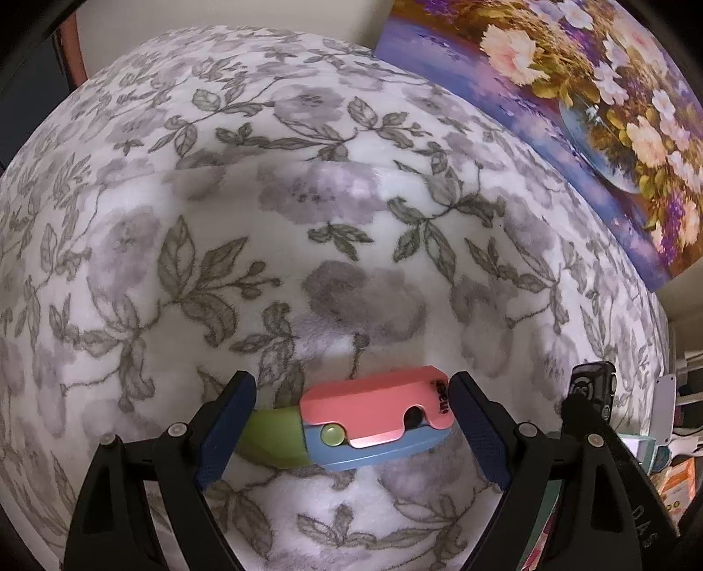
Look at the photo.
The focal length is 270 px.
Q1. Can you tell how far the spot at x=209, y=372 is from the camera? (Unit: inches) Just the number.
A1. 4.7

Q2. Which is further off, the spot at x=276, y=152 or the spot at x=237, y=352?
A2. spot at x=276, y=152

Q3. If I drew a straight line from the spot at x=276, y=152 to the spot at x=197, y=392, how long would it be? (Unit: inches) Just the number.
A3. 6.3

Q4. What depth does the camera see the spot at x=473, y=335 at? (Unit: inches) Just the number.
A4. 6.0

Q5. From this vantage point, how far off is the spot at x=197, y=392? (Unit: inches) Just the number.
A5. 4.5

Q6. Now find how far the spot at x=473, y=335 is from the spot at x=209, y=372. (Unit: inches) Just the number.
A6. 5.9

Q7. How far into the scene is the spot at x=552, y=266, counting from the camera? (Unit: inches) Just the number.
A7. 7.3

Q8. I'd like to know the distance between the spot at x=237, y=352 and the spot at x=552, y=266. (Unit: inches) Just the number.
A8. 9.7

